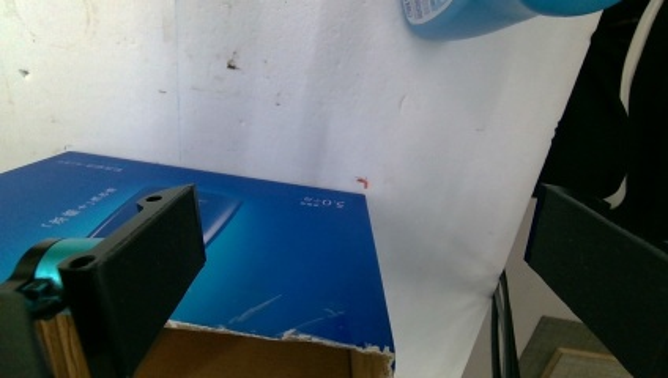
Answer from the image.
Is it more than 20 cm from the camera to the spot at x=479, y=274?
Yes

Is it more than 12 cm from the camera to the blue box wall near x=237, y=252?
Yes

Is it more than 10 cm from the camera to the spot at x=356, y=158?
Yes

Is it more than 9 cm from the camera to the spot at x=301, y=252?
Yes

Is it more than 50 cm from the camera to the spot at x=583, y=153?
No

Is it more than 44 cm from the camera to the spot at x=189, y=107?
No

